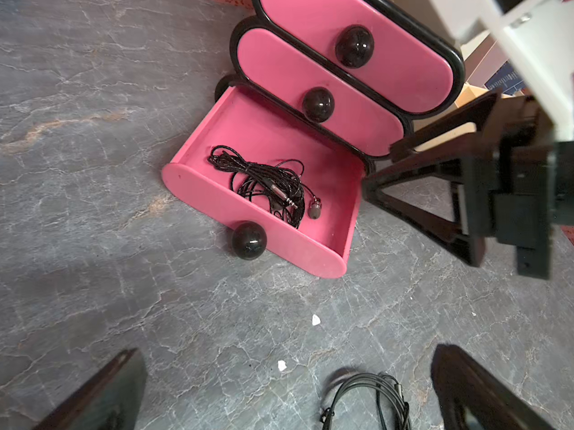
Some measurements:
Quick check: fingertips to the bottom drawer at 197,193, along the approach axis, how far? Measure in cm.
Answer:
16.8
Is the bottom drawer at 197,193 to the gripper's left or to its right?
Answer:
left
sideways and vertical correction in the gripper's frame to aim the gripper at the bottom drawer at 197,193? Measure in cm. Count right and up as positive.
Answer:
[-7.8, -3.2]
